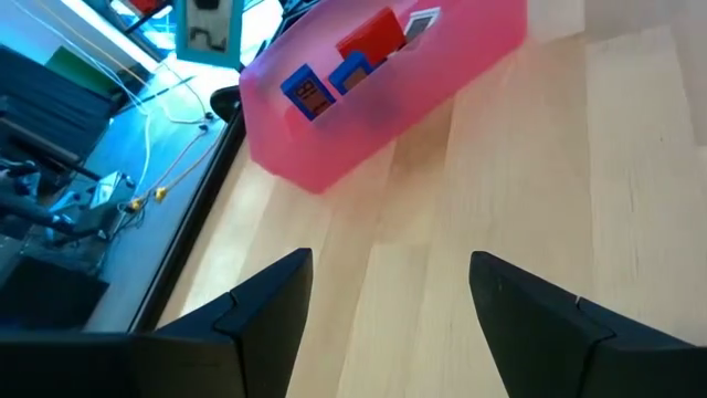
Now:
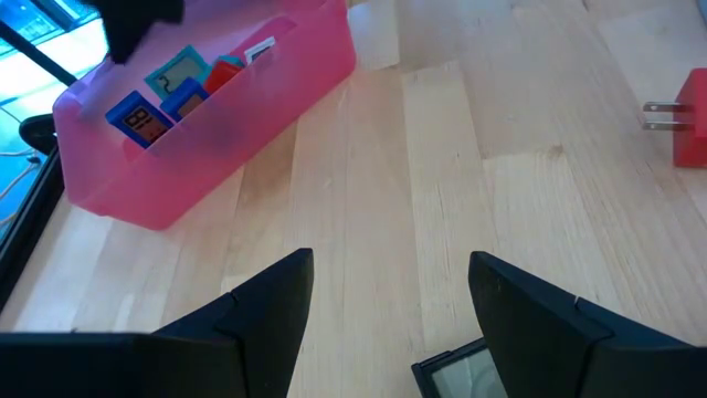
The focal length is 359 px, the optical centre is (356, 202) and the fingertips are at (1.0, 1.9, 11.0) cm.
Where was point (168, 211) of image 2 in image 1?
[324, 178]
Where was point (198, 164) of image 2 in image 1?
[356, 135]
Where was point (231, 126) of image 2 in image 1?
[389, 102]
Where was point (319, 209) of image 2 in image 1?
[477, 189]
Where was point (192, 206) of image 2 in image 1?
[345, 174]
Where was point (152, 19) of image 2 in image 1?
out of view
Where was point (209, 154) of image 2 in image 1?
[367, 126]
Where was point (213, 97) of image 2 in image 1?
[375, 73]
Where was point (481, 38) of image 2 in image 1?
out of view
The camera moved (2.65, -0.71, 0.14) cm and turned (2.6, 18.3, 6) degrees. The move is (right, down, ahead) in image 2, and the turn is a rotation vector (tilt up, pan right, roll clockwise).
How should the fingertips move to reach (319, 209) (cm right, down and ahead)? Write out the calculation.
Same point in image 1: (477, 189)
Lens distortion: small
Without the rotation = (477, 189) rotated by (-2.6, -18.3, -6) degrees = (357, 200)
Shift in x = 357 - 319 = 38 px
Pixels from centre = 357 - 356 = 1 px
Depth = (focal length * move right - pixels from centre * move ahead) / shift = (359 * 2.65 - 1 * 0.14) / 38 = (951.35 - 0.14) / 38 = 951.21 / 38 = 25.0 cm
Right of the camera = (x - centre x) * depth / focal length = (319 - 356) * 25.0 / 359 = -2.6 cm
Down from the camera = (y - centre y) * depth / focal length = (209 - 202) * 25.0 / 359 = 0.5 cm
Offset = (right, down, depth) - fingertips = (-2.6, 0.5, 25.0) - (1.0, 1.9, 11.0) = (-3.6, -1.4, 14.0) cm
Would the fingertips close on that exact spot? no
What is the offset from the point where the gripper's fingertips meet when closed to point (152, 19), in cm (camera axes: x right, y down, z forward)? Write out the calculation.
Same point in image 1: out of view, so can't triangulate
Depth ~ 23.2 cm
Right of the camera ~ -13.4 cm
Down from the camera ~ -12.0 cm
Offset = (right, down, depth) - fingertips = (-13.4, -12.0, 23.2) - (1.0, 1.9, 11.0) = (-14.4, -13.9, 12.2) cm
Would the fingertips close on that exact spot? no
